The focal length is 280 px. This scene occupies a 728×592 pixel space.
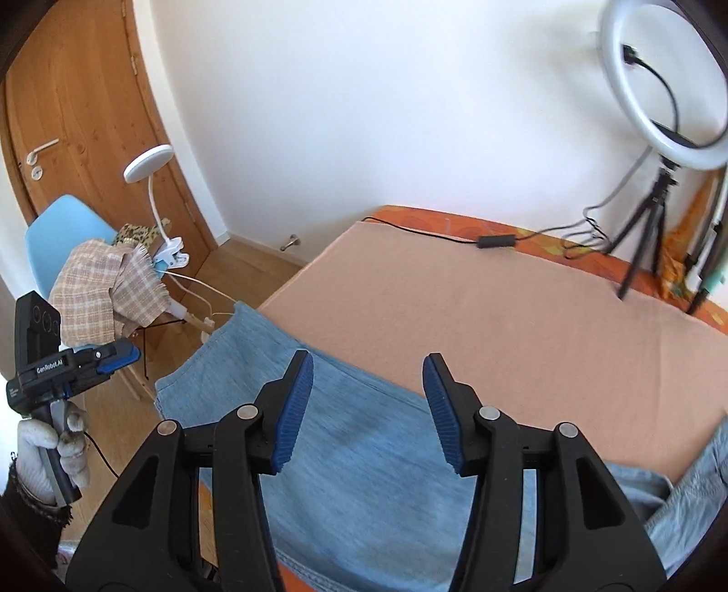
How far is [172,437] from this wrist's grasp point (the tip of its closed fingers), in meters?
0.091

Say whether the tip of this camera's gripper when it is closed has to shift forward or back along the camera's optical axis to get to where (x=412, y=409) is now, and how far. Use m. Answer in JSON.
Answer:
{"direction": "forward", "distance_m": 0.143}

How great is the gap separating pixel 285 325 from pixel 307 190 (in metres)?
0.511

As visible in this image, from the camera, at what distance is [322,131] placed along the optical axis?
593mm

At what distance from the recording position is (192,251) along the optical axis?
1361 mm

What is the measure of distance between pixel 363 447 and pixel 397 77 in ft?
1.873

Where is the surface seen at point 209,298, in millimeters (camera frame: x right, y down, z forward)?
(-740, 26, 1175)

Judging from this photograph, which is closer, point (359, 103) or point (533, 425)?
point (533, 425)

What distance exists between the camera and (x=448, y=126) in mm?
426

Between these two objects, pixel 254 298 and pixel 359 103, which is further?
pixel 254 298

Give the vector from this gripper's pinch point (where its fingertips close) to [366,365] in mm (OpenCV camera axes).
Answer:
(-2, 51, 203)

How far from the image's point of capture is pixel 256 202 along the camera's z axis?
1024 mm

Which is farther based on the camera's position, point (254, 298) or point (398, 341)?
point (254, 298)

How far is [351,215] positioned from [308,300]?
0.369 m

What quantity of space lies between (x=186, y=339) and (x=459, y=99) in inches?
47.58

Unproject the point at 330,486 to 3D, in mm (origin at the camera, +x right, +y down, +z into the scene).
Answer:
(-35, 185, 223)

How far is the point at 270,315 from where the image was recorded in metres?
0.441

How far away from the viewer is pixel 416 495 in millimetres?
205

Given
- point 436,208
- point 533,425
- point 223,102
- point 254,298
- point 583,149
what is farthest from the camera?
point 254,298

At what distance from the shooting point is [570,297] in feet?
1.071

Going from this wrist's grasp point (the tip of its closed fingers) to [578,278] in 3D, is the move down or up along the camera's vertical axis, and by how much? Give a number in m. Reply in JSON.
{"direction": "up", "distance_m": 0.059}

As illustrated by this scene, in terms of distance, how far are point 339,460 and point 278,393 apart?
0.672 feet

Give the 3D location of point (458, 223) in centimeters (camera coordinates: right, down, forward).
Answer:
(18.0, -13.7, 52.4)

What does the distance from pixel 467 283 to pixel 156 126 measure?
1.505 metres

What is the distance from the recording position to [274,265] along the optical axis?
123.1 centimetres

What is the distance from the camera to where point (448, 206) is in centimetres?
54.5

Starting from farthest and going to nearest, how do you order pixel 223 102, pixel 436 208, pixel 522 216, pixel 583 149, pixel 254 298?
pixel 254 298, pixel 223 102, pixel 436 208, pixel 522 216, pixel 583 149
